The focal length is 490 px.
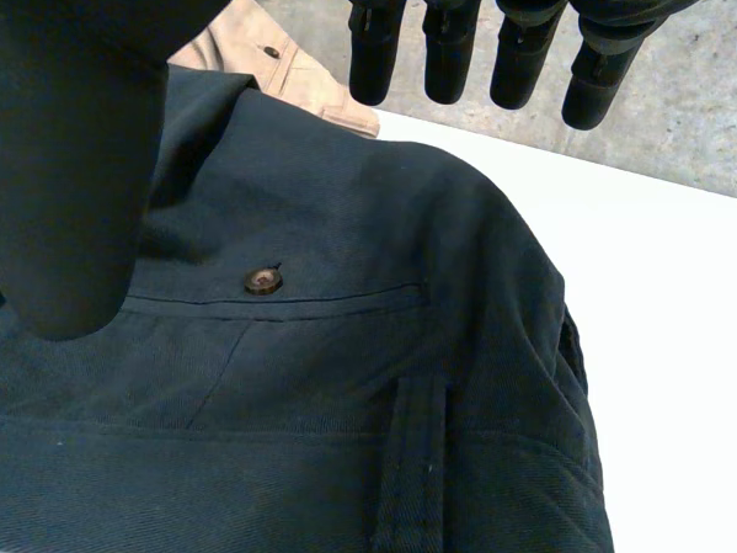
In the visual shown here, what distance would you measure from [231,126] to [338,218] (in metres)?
0.095

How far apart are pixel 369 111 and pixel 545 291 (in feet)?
1.105

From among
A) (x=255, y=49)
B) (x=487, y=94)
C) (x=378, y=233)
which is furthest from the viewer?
(x=487, y=94)

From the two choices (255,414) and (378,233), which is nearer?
(255,414)

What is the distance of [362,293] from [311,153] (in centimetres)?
9.0

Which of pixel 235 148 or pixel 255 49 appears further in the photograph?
pixel 255 49

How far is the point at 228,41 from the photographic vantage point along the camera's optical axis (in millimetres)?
448

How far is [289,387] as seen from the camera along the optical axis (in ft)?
0.510

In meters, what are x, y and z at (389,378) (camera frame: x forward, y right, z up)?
(0.155, 0.007, -0.032)

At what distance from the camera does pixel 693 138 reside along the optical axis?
0.559 meters

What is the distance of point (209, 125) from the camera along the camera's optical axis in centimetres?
25.4

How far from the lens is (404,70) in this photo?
28.46 inches

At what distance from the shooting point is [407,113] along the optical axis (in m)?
0.744

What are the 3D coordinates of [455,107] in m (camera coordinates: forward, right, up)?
(0.699, 0.126, 0.243)

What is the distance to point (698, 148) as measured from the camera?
559mm

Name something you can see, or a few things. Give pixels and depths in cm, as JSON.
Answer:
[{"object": "back-pocket button", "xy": [262, 280], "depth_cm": 20.1}]

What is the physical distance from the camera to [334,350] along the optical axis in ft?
0.549

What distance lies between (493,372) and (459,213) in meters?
0.070
